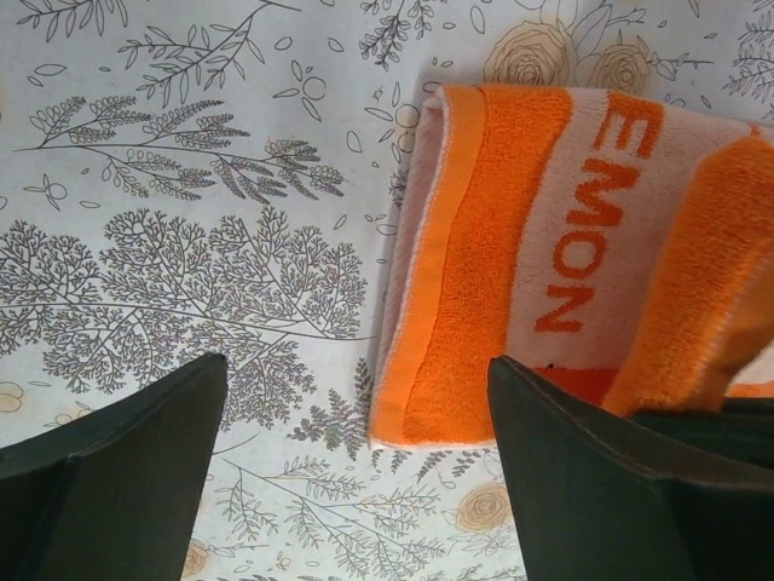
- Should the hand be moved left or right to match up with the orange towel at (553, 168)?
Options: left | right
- right
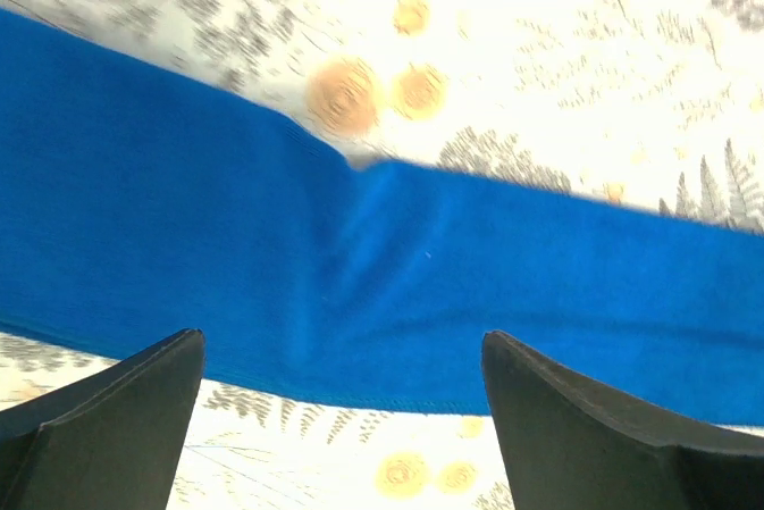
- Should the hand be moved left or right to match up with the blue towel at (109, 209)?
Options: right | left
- left
